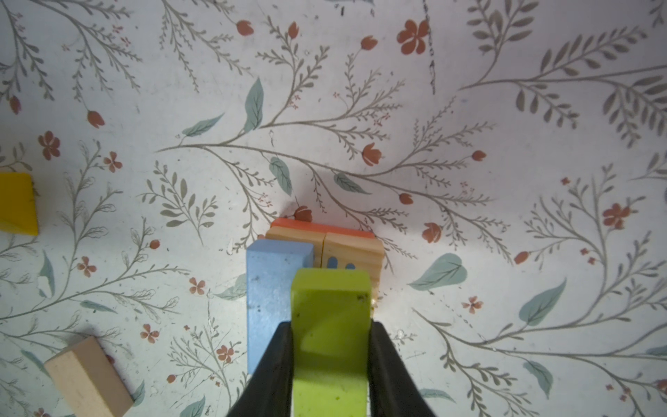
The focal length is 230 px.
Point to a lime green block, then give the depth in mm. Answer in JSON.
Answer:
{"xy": [330, 299], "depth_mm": 84}

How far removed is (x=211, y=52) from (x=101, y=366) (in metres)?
0.221

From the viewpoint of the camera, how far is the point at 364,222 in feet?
0.463

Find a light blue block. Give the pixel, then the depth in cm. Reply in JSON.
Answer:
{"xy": [274, 289], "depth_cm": 10.5}

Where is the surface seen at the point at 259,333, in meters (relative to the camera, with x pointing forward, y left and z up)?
(0.109, 0.034, -0.057)

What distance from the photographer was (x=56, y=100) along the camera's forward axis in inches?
5.83

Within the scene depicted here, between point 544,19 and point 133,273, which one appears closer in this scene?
point 544,19

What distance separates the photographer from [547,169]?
12.7cm

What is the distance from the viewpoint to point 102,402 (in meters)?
0.165

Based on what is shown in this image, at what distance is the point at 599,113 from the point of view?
0.120m

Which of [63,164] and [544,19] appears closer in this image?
[544,19]

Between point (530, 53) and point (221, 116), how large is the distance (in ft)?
0.559

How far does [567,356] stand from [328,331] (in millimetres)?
161

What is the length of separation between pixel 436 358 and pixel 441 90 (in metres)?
0.153

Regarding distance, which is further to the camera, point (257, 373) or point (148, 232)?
point (148, 232)

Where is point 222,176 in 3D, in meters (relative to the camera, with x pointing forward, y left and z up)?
(0.145, 0.068, 0.016)

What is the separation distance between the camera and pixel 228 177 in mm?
145

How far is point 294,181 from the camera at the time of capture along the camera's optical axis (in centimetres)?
14.1

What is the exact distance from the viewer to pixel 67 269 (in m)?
0.167
